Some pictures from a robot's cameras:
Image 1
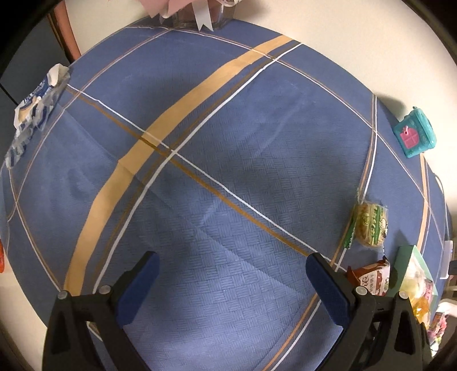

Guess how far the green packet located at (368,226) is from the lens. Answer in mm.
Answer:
That's 138 mm.
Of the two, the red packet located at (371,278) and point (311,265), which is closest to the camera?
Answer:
The closer one is point (311,265).
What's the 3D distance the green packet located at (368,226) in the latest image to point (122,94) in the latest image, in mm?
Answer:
About 324 mm, straight-line.
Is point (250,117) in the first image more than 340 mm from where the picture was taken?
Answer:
no
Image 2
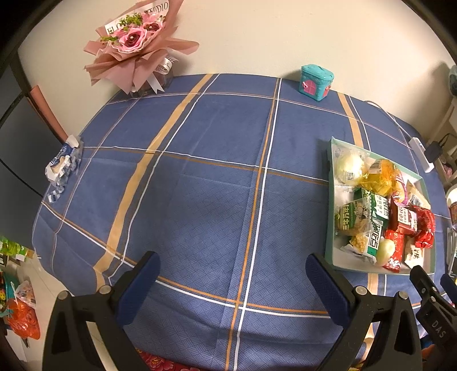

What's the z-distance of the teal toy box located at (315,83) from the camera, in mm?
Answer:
Roughly 336 mm from the viewpoint.
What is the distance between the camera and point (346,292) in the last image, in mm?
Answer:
I'd estimate 61 mm.
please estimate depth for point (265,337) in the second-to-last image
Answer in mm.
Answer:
I'd say 126 mm.
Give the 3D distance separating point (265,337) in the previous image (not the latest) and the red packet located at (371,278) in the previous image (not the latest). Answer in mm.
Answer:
About 123 mm.
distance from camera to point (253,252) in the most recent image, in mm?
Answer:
It's about 227 mm away.
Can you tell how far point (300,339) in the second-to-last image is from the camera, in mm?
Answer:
It's about 127 mm away.
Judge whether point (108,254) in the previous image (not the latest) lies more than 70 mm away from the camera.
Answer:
yes
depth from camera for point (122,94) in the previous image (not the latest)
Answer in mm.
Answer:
Looks like 163 mm.
